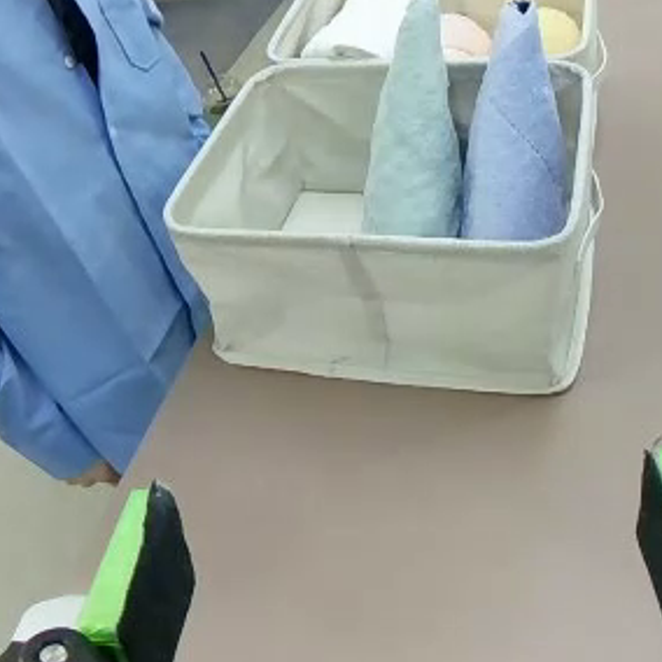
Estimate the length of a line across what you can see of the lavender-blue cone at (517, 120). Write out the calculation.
True size ≈ 6.2 cm
Edge pixels: (474, 117), (560, 123)
Apparent size = √((560 − 474)² + (123 − 117)²) = 86 px
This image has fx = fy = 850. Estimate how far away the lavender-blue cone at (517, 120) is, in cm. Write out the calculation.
Depth = focal length × true size ÷ apparent size = 850 × 6.2 ÷ 86 = 61.3 cm
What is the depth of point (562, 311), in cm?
52.4
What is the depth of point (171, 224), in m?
0.559
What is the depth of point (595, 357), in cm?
58.3
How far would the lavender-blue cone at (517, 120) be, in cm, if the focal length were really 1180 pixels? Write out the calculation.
Depth = focal length × true size ÷ apparent size = 1180 × 6.2 ÷ 86 = 85.1 cm
